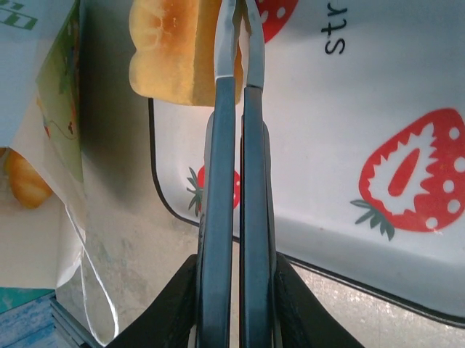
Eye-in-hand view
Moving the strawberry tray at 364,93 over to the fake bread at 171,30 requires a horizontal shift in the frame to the left.
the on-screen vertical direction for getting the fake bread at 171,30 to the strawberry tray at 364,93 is down
